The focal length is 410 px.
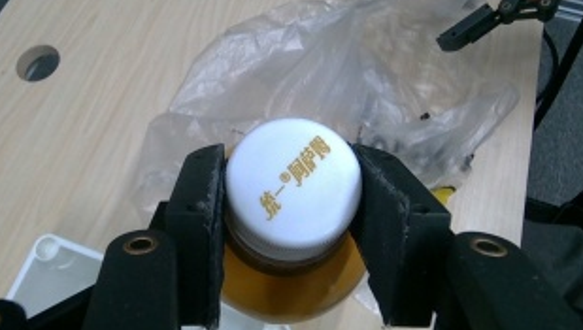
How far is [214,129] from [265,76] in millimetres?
77

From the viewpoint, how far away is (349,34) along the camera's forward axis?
1.229ft

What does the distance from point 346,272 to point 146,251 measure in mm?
58

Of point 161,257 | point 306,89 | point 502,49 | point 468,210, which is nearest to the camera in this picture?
point 161,257

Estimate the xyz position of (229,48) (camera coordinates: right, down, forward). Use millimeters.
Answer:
(-56, -104, 359)

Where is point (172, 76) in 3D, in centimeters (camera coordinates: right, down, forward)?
(-12.8, -9.5, 42.7)

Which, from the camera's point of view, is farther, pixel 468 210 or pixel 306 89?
pixel 468 210

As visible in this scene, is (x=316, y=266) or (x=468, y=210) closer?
(x=316, y=266)

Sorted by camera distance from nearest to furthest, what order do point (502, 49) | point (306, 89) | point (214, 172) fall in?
point (214, 172) → point (306, 89) → point (502, 49)

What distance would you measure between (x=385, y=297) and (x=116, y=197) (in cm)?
34.7

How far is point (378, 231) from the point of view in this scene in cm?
8.8

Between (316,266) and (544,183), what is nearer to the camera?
(316,266)

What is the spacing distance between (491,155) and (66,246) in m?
0.377

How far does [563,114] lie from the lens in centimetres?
118.9

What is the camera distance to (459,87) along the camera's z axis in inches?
16.97

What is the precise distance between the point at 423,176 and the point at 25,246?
35.6 centimetres

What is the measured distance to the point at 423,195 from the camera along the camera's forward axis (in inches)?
3.23

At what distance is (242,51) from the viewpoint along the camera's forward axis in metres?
0.362

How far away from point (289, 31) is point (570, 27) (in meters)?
1.248

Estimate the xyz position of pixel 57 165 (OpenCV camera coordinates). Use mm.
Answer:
(-233, 0, 387)

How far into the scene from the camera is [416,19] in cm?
45.8

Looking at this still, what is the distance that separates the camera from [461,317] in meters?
0.073

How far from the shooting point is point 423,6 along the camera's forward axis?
459 mm
